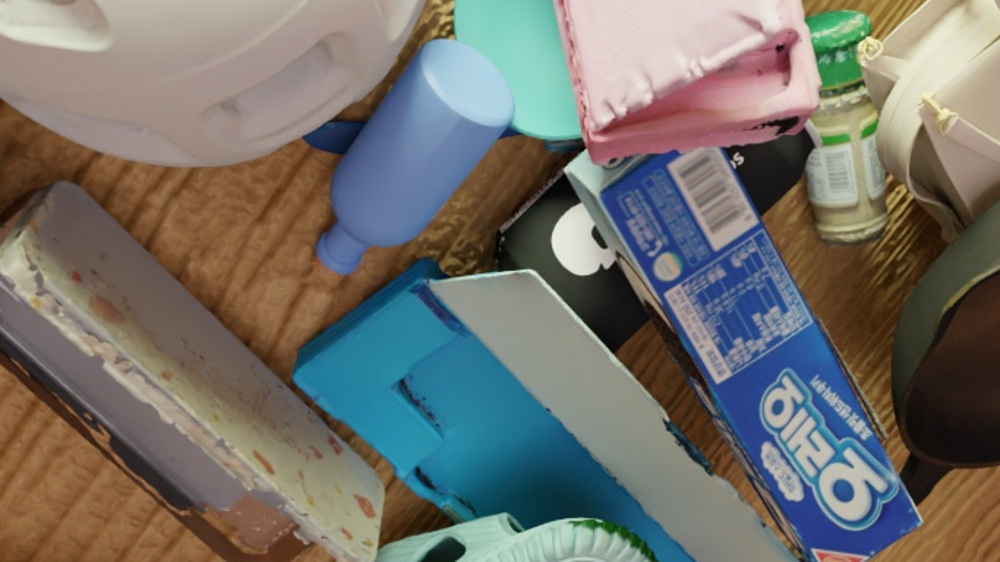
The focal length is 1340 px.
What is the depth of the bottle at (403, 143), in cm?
59.9
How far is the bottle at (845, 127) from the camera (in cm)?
65.1
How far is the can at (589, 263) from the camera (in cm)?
62.6
